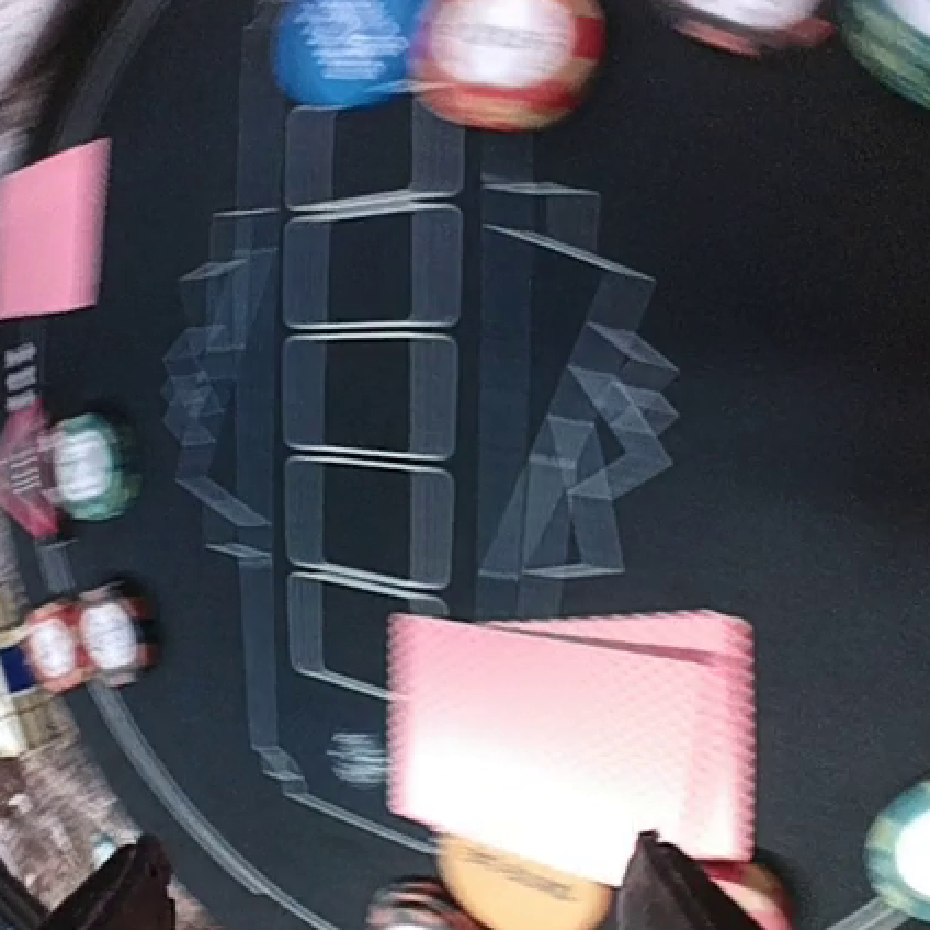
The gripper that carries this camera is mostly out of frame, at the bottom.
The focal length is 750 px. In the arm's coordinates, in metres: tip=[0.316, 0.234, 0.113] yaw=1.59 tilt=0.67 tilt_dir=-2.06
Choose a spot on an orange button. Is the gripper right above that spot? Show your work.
Orange button: pixel (525, 887)
Spot straight below the gripper: (626, 672)
Offset right in the picture ~ -0.022 m
Offset up in the picture ~ -0.072 m
Picture right, in the arm's axes = (cos(yaw), sin(yaw)) = (cos(1.59), sin(1.59)) = (-0.019, 1.000)
Picture up, in the arm's axes = (-sin(yaw), cos(yaw)) = (-1.000, -0.019)
Move = offset right * picture right + offset up * picture up = -0.022 * (-0.019, 1.000) + (-0.072) * (-1.000, -0.019) = (0.072, -0.021) m
New position = tip + move = (0.316, 0.234) + (0.072, -0.021) = (0.388, 0.213) m
Length of the move = sqrt(0.072**2 + (-0.021)**2) = 0.075 m
Lined up (within 0.02 m)? 0.075 >= 0.02, so no
